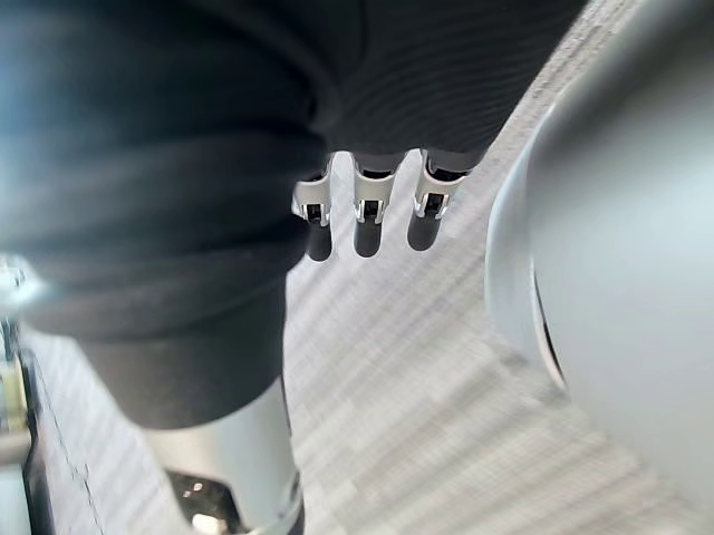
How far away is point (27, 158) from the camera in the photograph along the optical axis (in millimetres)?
36

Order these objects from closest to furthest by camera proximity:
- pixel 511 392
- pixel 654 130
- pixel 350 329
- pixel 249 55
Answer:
pixel 249 55 → pixel 654 130 → pixel 511 392 → pixel 350 329

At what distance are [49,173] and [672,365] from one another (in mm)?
155

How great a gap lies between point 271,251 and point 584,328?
0.131 meters

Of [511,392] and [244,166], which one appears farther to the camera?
[511,392]

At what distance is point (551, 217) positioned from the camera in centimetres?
12.9

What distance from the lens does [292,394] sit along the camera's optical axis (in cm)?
88.9

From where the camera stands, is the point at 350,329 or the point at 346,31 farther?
the point at 350,329

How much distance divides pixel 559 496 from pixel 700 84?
2.034 feet

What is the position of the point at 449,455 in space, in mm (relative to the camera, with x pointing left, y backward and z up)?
(-186, -627, -321)

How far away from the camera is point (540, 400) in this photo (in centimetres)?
53.6

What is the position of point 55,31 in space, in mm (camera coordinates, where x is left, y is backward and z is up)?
(30, -33, 25)

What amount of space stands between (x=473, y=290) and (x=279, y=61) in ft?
1.993

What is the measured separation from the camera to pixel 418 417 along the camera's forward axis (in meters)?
0.665

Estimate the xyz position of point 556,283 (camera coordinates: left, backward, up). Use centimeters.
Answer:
(-8.2, -13.4, -0.1)

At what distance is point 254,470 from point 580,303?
12.5cm

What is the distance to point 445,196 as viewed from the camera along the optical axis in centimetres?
14.6

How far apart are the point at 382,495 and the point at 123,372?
2.643 feet

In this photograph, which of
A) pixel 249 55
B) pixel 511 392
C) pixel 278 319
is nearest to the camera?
pixel 249 55

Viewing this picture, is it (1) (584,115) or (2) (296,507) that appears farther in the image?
(1) (584,115)

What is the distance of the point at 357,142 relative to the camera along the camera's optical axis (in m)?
0.072

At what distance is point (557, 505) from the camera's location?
0.519 m

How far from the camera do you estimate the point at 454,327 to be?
62.2 cm
